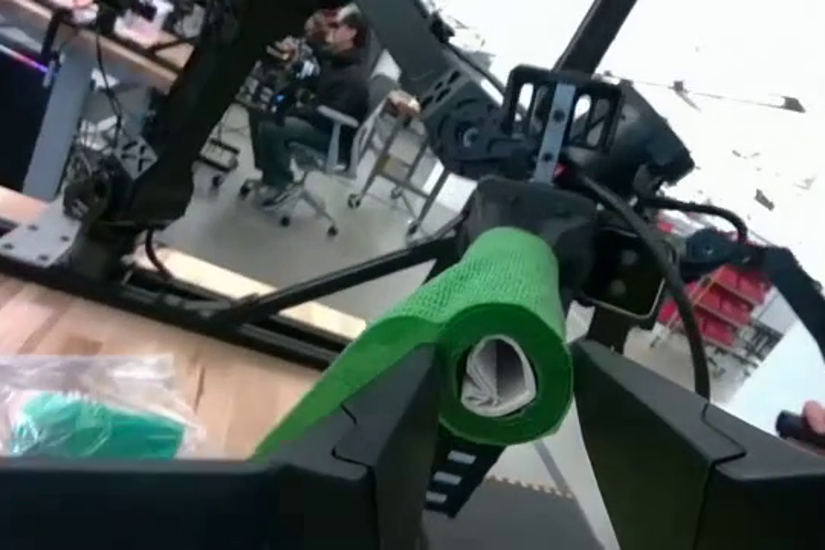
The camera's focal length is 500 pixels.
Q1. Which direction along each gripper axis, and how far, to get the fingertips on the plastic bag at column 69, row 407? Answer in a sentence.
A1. You'd move 28.5 cm left, 15.0 cm down and 20.0 cm forward.

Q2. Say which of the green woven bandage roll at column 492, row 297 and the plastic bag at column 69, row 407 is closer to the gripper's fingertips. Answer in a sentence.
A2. It would be the green woven bandage roll.

